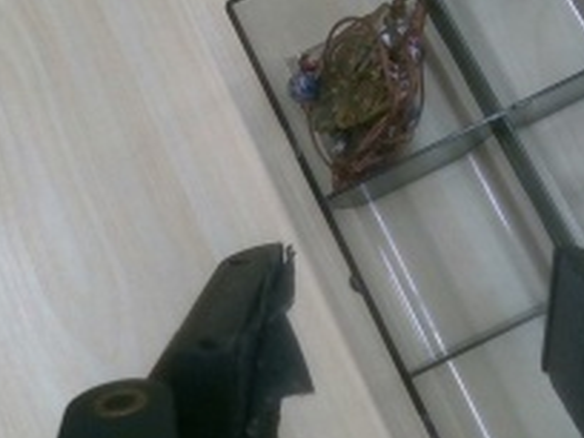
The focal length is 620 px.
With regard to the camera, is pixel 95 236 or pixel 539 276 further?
pixel 95 236

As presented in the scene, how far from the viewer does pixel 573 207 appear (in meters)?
0.20

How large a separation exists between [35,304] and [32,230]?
27 mm

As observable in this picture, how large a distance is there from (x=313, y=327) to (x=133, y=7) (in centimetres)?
13.8

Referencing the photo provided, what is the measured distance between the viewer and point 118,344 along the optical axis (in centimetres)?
22.1

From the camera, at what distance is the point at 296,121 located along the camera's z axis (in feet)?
0.73

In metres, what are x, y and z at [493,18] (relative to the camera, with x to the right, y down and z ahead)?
(0.072, -0.071, 0.217)

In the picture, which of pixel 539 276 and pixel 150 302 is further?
pixel 150 302

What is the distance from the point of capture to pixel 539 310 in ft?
0.64

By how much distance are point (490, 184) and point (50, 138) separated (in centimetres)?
16.1

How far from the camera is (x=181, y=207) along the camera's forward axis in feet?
0.74

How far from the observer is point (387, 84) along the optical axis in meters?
0.19

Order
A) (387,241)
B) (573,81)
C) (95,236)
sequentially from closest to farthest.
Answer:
(573,81)
(387,241)
(95,236)

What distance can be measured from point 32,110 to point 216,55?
0.07 m

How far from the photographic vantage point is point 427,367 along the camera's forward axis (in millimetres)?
195

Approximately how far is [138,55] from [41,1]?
0.05 meters

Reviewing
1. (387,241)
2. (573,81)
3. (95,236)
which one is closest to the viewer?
(573,81)

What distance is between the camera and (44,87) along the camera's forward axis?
0.806 feet

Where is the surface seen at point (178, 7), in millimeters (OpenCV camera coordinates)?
(-41, -79, 241)

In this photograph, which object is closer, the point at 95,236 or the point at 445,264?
the point at 445,264

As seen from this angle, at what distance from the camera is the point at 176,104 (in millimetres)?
234

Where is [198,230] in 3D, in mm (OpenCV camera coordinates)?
(-32, 4, 223)

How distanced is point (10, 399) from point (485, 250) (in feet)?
0.56
